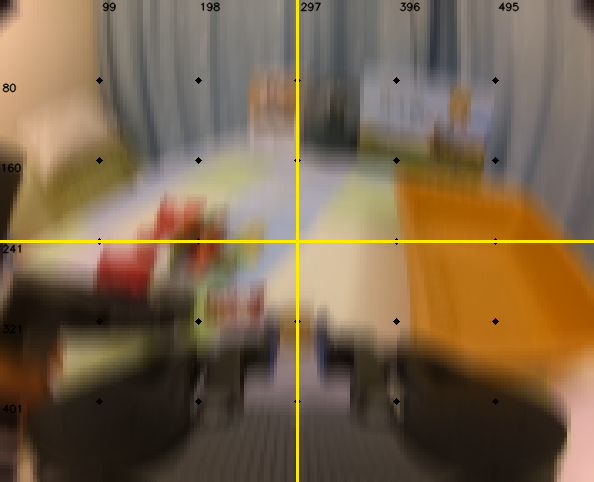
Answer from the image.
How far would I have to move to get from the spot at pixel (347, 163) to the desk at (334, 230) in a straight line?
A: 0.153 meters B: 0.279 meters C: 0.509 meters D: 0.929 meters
B

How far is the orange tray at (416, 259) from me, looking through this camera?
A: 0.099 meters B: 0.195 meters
B

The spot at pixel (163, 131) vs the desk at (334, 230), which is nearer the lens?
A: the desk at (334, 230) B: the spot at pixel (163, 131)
A

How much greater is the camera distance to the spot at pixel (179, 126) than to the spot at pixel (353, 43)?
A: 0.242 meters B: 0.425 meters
B

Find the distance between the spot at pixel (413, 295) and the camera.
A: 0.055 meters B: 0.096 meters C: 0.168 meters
C

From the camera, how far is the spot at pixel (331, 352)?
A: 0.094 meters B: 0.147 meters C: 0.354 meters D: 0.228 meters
A

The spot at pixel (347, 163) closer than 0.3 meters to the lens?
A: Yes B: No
B

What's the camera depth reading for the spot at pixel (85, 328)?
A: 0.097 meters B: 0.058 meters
A

